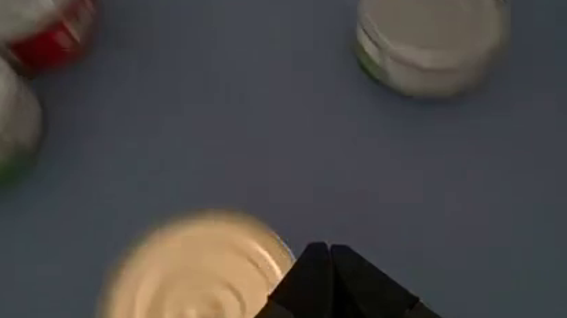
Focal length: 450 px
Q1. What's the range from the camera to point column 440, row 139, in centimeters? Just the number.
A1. 25.2

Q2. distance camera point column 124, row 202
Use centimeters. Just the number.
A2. 25.0

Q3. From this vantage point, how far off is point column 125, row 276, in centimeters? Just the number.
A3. 18.6

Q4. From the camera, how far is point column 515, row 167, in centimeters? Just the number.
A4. 24.0

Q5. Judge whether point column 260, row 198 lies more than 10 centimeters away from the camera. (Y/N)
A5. Y

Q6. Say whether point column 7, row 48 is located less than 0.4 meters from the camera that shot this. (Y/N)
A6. Y

